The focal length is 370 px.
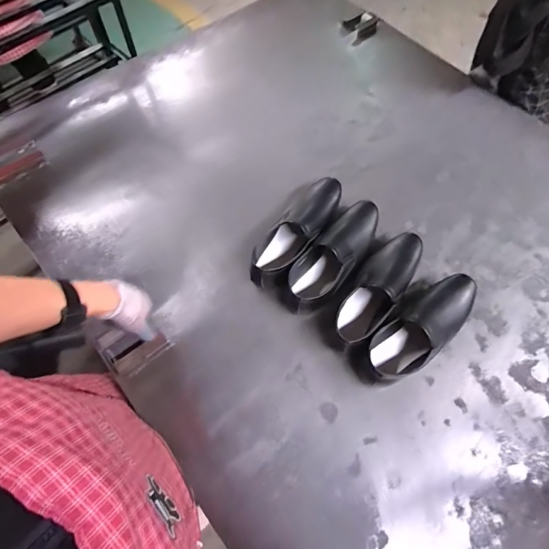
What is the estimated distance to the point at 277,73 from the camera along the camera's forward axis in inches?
40.90

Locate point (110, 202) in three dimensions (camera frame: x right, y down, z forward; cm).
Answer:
(-37.0, -16.3, 83.0)

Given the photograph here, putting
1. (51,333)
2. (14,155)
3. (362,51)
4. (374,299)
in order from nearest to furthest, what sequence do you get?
(51,333), (374,299), (14,155), (362,51)

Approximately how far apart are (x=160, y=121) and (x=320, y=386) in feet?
2.436

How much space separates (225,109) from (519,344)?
858 mm

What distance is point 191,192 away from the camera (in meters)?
0.884

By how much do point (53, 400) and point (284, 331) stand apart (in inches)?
18.79

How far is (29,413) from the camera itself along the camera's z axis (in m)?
0.251

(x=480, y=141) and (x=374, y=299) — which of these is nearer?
(x=374, y=299)

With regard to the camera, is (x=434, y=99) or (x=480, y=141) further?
(x=434, y=99)

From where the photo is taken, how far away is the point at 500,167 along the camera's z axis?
0.861 m

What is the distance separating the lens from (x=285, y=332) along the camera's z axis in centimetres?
71.2

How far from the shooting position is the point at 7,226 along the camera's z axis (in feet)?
4.525

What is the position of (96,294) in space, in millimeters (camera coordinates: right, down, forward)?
(-251, 29, 520)

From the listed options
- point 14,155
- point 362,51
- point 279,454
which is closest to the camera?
point 279,454

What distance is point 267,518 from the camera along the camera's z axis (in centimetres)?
58.7

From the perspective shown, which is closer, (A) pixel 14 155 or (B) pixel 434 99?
(A) pixel 14 155

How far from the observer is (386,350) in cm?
69.8

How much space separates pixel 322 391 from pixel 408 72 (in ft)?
3.241

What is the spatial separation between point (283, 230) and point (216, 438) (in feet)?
1.426

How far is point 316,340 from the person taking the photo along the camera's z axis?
2.320ft

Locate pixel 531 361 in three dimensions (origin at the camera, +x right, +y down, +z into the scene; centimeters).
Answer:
(49.1, 16.5, 70.3)

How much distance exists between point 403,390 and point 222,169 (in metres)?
0.643
